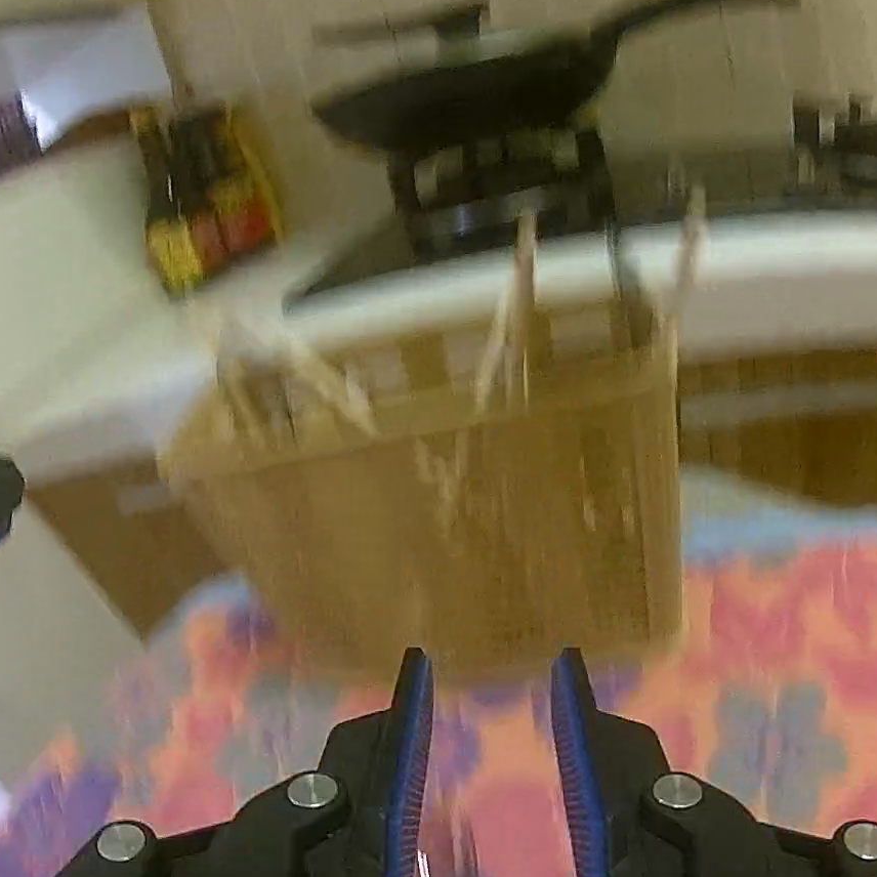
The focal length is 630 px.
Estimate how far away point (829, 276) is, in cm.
29.5
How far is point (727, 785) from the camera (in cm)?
21.3
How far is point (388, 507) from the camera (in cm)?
21.0
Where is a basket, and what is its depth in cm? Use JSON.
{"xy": [460, 490], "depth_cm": 20.4}
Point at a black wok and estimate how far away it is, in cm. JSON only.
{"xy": [484, 87], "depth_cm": 42.5}
